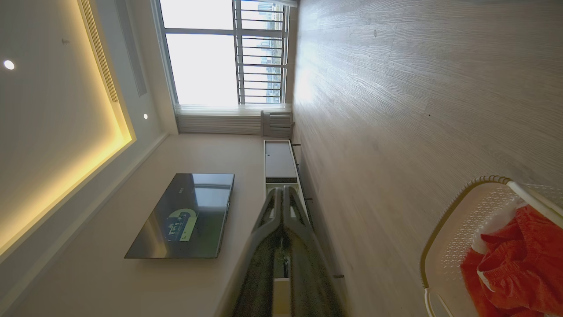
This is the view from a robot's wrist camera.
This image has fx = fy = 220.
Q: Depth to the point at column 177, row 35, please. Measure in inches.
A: Maybe 132.4 inches.
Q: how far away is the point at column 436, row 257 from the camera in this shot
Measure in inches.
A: It's roughly 16.8 inches from the lens.
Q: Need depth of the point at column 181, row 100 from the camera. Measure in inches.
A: Close to 151.2 inches.
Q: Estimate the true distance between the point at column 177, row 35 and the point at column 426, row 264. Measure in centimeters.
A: Looks like 408.8 centimeters.
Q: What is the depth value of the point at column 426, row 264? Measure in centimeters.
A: 43.8 centimeters or so.
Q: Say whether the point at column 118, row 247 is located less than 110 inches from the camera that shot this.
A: yes
